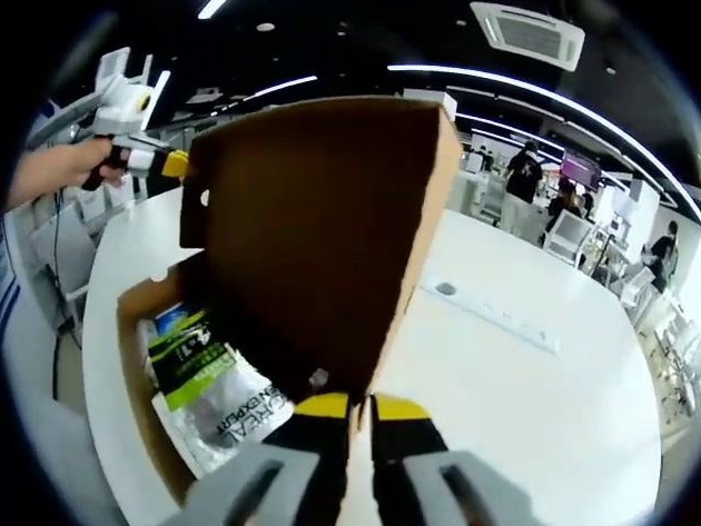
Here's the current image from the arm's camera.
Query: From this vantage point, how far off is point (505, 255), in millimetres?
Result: Its depth is about 576 millimetres.
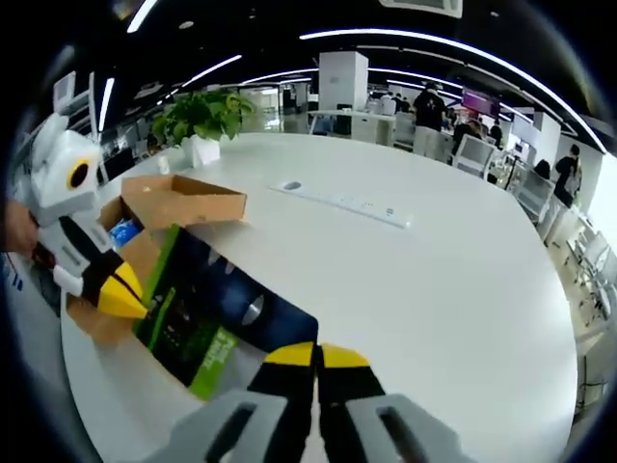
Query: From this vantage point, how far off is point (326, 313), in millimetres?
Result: Its depth is about 200 millimetres.
